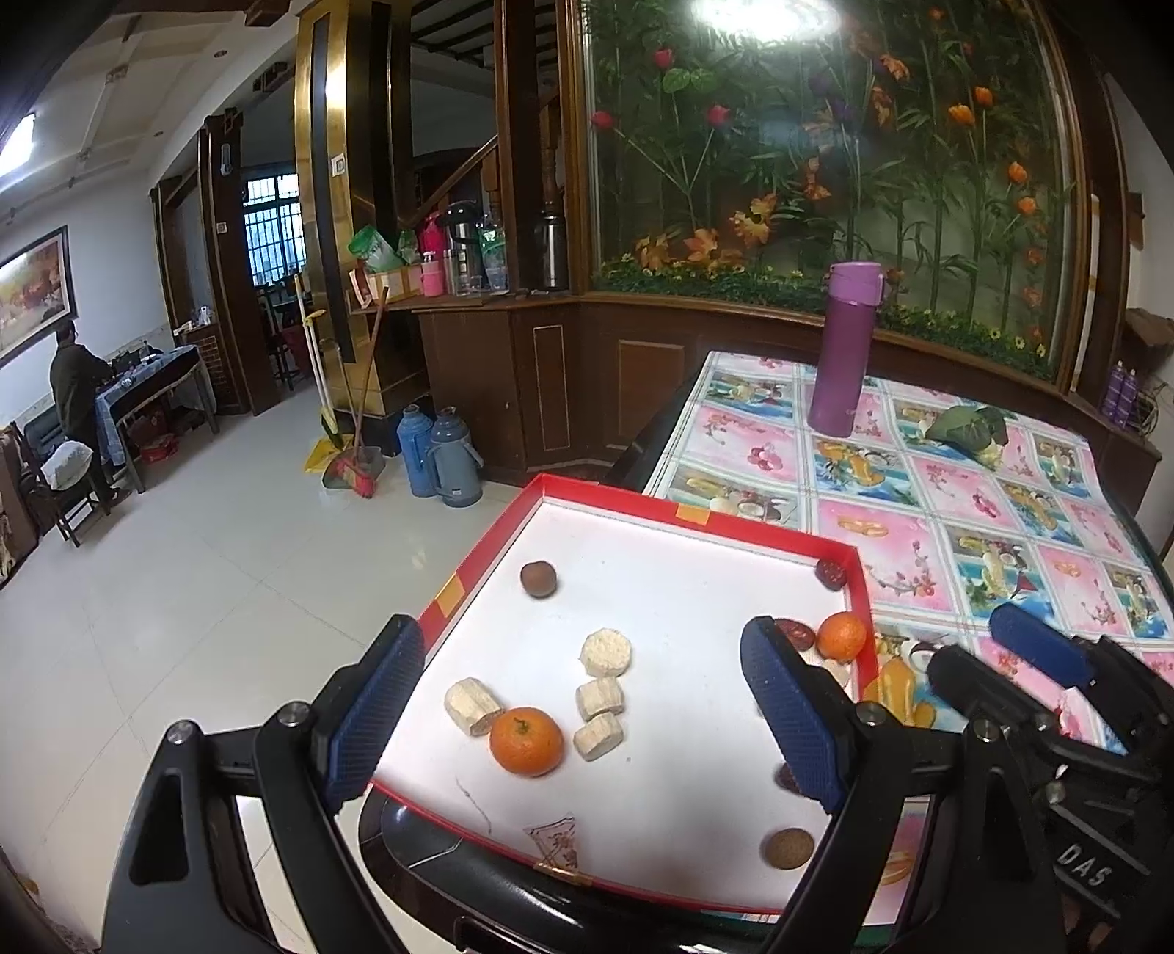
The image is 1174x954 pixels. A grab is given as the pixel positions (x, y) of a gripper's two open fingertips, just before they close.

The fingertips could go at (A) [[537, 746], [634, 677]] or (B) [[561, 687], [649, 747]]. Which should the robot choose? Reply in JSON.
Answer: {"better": "B", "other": "blocked"}

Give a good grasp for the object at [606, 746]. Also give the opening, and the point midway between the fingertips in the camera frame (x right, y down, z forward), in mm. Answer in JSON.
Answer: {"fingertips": [[564, 714], [634, 717]], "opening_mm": 37, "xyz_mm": [8, 114, 217]}

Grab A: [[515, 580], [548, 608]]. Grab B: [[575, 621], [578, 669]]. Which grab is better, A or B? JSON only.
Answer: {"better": "A", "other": "misses"}

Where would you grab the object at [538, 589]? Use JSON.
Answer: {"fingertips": [[495, 588], [584, 589]]}

